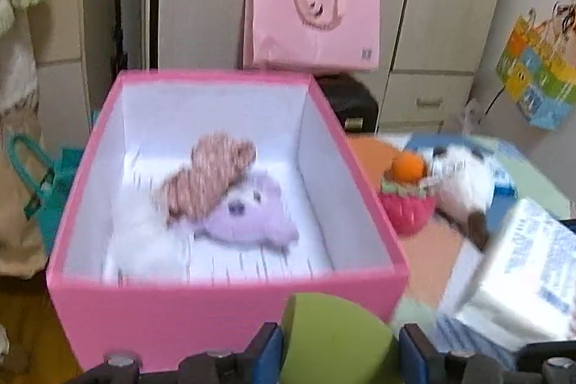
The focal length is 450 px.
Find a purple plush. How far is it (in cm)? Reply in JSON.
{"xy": [248, 216], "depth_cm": 38.3}
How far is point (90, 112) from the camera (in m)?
1.117
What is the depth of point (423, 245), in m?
0.451
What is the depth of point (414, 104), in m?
1.412
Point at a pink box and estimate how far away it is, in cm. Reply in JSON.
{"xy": [155, 115], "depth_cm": 43.5}
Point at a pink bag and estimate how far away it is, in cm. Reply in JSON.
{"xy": [309, 17], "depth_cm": 96.7}
